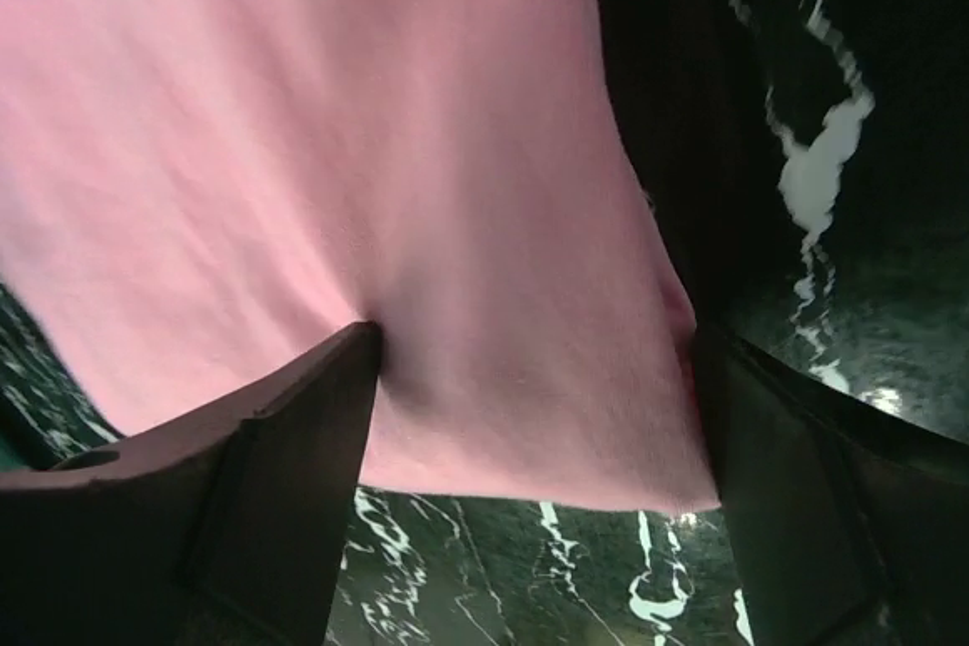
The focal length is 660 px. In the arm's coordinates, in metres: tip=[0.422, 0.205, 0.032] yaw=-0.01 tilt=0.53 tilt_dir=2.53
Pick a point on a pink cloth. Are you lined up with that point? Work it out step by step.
Pink cloth: pixel (306, 104)
Where the gripper would land: (533, 337)
Error right in the picture ~ -0.047 m
Error up in the picture ~ 0.051 m
Picture right, in the arm's axes = (cos(yaw), sin(yaw)) = (cos(-0.01), sin(-0.01)) = (1.000, -0.010)
Picture up, in the arm's axes = (-sin(yaw), cos(yaw)) = (0.010, 1.000)
Move = error right * picture right + error up * picture up = -0.047 * (1.000, -0.010) + 0.051 * (0.010, 1.000) = (-0.046, 0.051) m
Target = tip + move = (0.422, 0.205) + (-0.046, 0.051) = (0.376, 0.256) m
Distance to move = sqrt((-0.046)**2 + 0.051**2) = 0.069 m
Lined up (within 0.02 m)? 0.069 >= 0.02, so no
